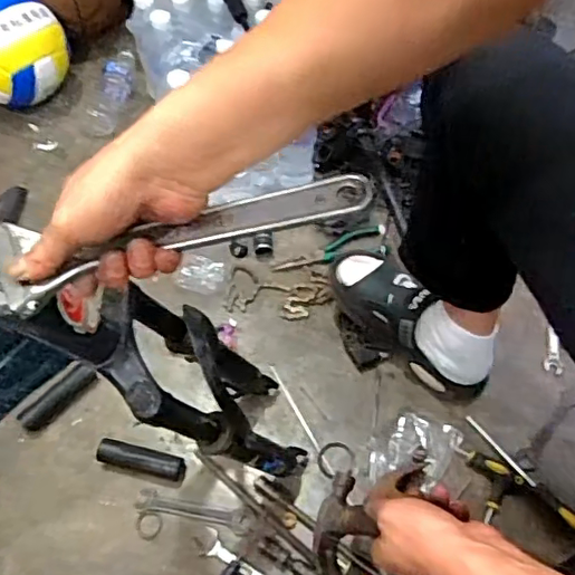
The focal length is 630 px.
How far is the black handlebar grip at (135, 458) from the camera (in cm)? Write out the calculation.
Edges: (95, 450), (186, 473)
True span ≈ 12.7 cm
Apparent span = √((186 − 95)² + (473 − 450)²) = 94 px
Distance = focal length × true span ÷ apparent span = 630 × 12.7 ÷ 94 = 85.1 cm
